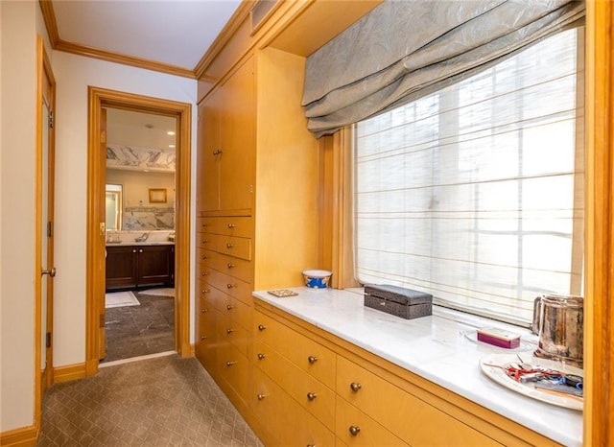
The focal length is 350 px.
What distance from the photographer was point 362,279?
197 cm

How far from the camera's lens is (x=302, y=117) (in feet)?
7.00

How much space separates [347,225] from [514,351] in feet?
3.49

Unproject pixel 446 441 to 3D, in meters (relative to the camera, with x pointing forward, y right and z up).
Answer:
(0.90, 0.36, -0.56)

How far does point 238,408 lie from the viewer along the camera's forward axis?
219cm

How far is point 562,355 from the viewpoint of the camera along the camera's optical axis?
0.95 meters

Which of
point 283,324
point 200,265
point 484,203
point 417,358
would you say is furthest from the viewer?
point 200,265

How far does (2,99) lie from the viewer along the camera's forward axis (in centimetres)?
177

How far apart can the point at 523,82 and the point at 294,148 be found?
1.20 meters

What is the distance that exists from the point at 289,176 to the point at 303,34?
0.77m

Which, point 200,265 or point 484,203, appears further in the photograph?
point 200,265

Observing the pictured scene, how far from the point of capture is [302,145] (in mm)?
2125

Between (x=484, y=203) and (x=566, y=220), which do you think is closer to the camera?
(x=566, y=220)

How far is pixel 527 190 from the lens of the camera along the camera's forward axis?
4.08 ft

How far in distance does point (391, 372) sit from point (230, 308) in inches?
56.9

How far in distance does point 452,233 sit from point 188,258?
2.30m

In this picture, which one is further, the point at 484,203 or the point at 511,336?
the point at 484,203

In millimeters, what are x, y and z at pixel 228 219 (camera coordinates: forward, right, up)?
(2369, -529, 29)

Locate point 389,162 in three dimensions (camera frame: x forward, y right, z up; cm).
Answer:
(180, 42, 31)

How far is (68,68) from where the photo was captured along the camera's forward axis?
267 centimetres

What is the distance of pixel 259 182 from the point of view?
6.51 feet

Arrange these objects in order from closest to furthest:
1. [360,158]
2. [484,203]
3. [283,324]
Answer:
1. [484,203]
2. [283,324]
3. [360,158]

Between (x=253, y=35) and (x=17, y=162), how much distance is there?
4.74 ft
